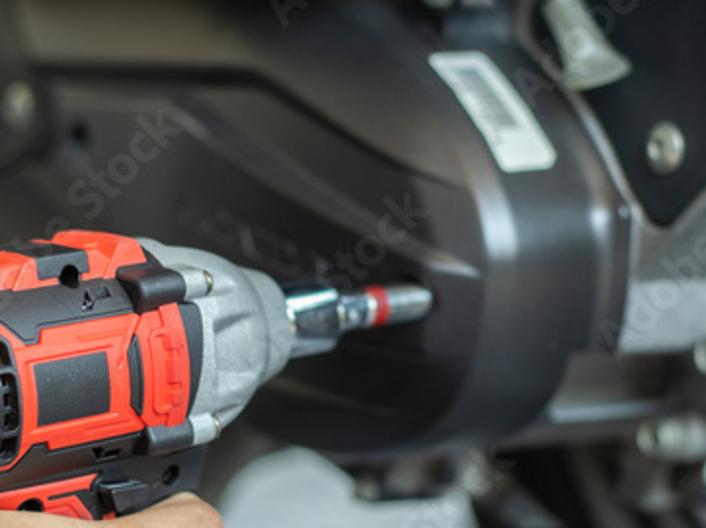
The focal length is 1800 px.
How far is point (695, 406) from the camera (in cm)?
86.8
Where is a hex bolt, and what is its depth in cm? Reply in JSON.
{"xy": [673, 437], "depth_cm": 87.9}
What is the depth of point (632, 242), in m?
0.786
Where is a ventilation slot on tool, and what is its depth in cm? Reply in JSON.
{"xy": [4, 400], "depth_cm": 62.8}
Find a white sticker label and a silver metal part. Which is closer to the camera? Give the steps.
White sticker label: at (496, 112), depth ≈ 78.4 cm
Silver metal part: at (231, 334), depth ≈ 69.6 cm
Depths: 69.6 < 78.4
Closer: silver metal part
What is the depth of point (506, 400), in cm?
79.6
